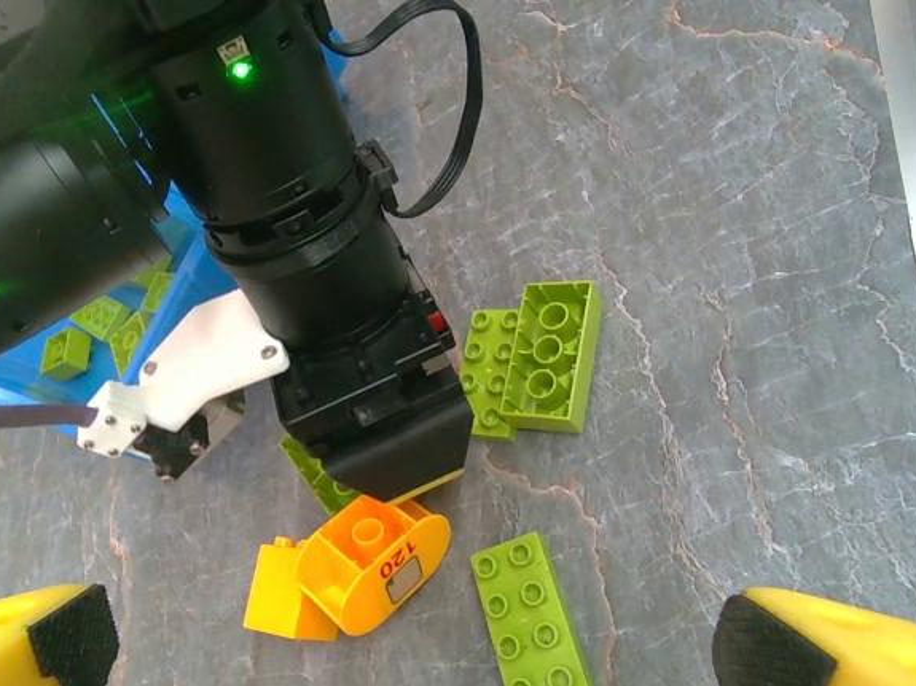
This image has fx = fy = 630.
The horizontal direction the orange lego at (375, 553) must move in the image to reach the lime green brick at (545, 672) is right.
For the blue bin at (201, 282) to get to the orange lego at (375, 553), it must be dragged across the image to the right.
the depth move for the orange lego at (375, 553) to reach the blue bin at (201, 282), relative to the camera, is farther
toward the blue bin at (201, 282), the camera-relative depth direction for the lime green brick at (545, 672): farther
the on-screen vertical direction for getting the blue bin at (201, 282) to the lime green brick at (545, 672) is down
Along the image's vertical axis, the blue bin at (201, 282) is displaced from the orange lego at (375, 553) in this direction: up.
